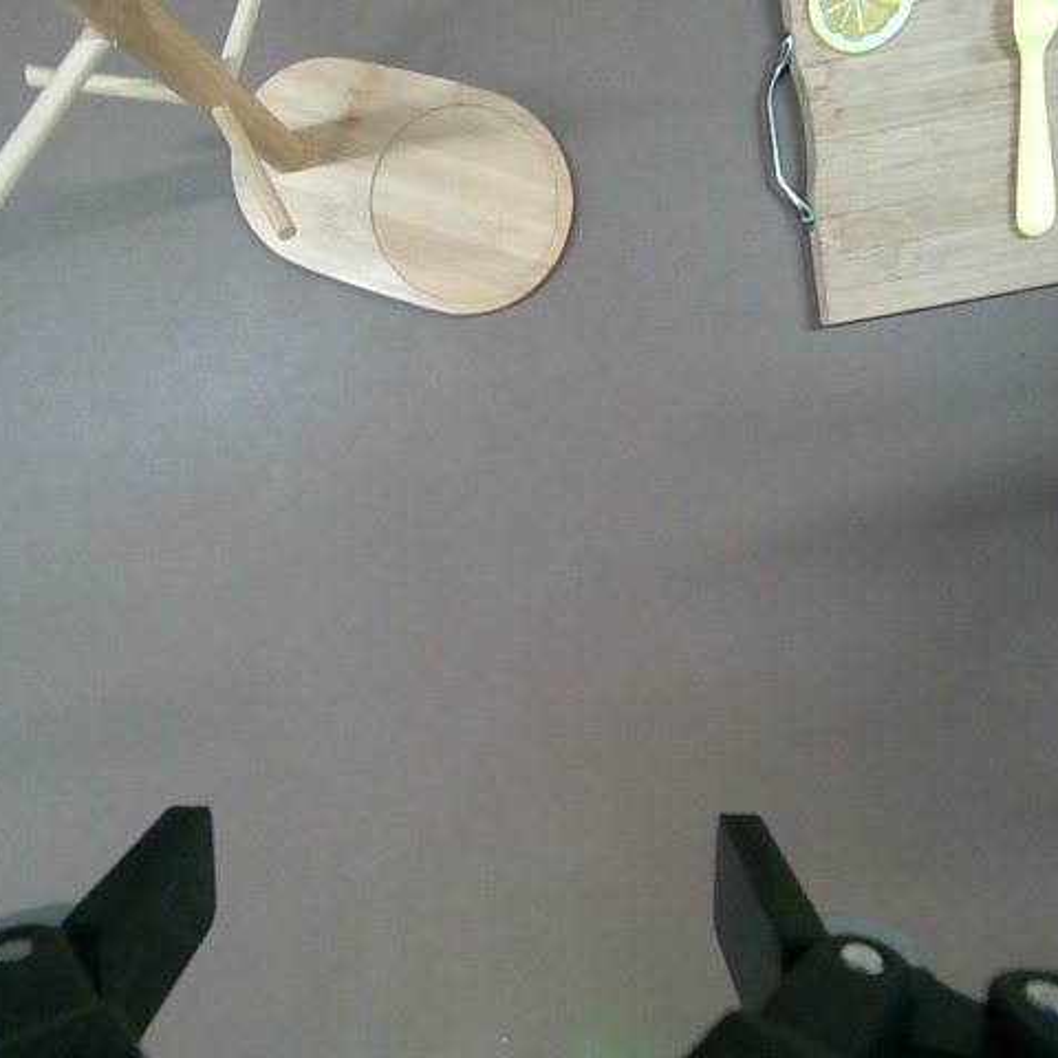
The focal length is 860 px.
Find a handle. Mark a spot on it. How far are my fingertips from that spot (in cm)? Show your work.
Where the fingertips would meet: at (466, 861), depth ≈ 16.4 cm
Handle: at (1034, 142), depth ≈ 51.1 cm
Ahead = object depth − fingertip depth = 51.1 − 16.4 = 34.7 cm
Right of the fingertips ≈ 32.1 cm
Down from the fingertips ≈ -30.2 cm
Total distance = √(ahead² + right² + down²) = √(34.7² + 32.1² + (-30.2)²) = 56.1 cm
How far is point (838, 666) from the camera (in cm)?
59.7
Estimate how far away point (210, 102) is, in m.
0.404
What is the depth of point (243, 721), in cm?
61.6
